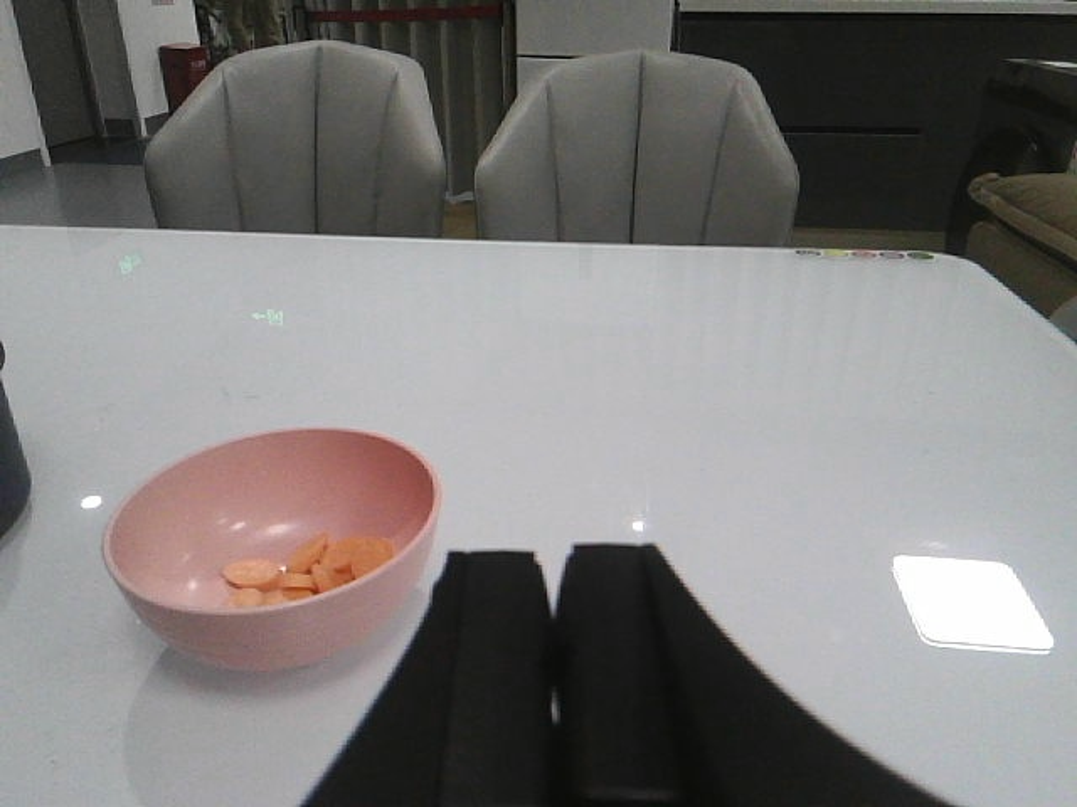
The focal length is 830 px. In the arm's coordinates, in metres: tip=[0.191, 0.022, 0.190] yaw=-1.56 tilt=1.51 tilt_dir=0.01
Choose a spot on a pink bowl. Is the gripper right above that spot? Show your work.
Pink bowl: pixel (248, 496)
Spot straight below the gripper: (555, 611)
Offset right in the picture ≈ -0.149 m
Offset up in the picture ≈ 0.249 m
Picture right, in the arm's axes = (cos(yaw), sin(yaw)) = (cos(-1.56), sin(-1.56)) = (0.011, -1.000)
Picture up, in the arm's axes = (-sin(yaw), cos(yaw)) = (1.000, 0.011)
Move = offset right * picture right + offset up * picture up = -0.149 * (0.011, -1.000) + 0.249 * (1.000, 0.011) = (0.247, 0.152) m
New position = tip + move = (0.191, 0.022) + (0.247, 0.152) = (0.438, 0.174) m
Distance to move = sqrt(0.247^2 + 0.152^2) = 0.290 m
Lined up (within 0.02 m)? 0.290 >= 0.02, so no
